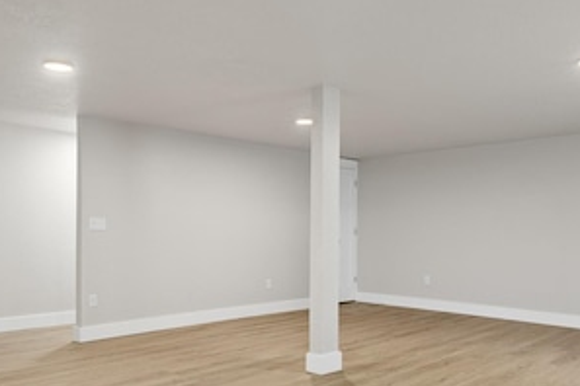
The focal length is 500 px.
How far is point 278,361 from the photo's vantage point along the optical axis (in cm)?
448

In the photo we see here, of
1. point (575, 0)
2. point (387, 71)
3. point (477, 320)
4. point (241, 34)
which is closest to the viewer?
point (575, 0)

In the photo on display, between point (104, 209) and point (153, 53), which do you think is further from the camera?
point (104, 209)

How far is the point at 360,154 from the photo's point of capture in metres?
8.15

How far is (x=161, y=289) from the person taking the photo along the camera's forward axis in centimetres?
604

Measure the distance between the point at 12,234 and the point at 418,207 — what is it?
18.7 feet

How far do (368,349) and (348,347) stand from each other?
0.72 ft

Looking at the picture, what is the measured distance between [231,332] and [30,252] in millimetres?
2684

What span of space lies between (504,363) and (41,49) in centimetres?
461

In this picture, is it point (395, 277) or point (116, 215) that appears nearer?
point (116, 215)

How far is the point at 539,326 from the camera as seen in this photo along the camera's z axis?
247 inches

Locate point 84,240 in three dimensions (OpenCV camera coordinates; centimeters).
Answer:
(-229, 56, 547)

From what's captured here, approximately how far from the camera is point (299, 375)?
4059 mm

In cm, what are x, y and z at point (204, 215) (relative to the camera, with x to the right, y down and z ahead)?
(-115, 33, 661)

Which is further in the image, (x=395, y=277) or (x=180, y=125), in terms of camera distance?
(x=395, y=277)

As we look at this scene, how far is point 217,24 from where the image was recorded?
313cm

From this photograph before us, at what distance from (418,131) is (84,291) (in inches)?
173

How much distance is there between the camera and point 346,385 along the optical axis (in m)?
3.80

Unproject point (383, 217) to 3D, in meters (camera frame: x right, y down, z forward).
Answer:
(1.55, 0.45, 8.23)

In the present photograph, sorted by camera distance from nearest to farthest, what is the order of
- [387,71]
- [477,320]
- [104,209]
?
[387,71] < [104,209] < [477,320]

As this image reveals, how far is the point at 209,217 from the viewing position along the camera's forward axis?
6678mm

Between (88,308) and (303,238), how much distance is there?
3.50 m

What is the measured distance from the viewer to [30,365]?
4.30m
